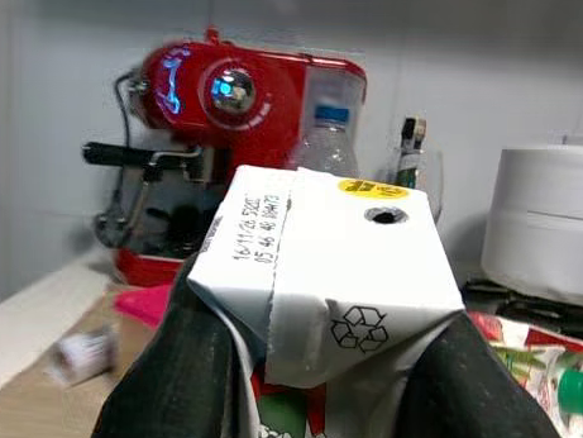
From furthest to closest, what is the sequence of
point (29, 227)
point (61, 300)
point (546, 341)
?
point (29, 227) > point (61, 300) > point (546, 341)

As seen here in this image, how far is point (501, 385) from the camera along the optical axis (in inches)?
2.38

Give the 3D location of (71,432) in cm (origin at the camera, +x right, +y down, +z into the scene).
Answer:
(-12.1, 11.7, 27.0)

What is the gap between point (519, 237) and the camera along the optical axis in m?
0.61

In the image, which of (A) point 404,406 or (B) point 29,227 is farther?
(B) point 29,227

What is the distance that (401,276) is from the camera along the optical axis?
70 millimetres

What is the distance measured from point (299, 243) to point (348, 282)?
0.038ft

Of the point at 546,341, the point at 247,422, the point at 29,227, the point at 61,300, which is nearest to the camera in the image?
the point at 247,422

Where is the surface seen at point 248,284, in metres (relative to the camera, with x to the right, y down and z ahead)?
(-0.006, 0.009, 0.066)

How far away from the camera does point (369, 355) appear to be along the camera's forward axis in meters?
0.07

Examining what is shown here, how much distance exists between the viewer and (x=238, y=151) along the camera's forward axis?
1.825 ft

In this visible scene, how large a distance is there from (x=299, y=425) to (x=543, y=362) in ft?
0.97

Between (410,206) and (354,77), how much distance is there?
51.1 centimetres

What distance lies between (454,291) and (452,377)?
0.01 m

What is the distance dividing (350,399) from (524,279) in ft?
1.94

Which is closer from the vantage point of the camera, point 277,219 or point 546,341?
point 277,219

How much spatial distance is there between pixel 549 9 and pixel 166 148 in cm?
63.9

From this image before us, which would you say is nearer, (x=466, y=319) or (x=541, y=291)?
(x=466, y=319)

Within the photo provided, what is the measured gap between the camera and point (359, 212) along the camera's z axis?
8.7cm

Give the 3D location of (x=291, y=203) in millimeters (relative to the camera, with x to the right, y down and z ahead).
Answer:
(0, -3, 89)

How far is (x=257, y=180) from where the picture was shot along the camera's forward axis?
0.10m

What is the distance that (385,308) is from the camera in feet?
0.21

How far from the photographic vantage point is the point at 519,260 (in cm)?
60.6
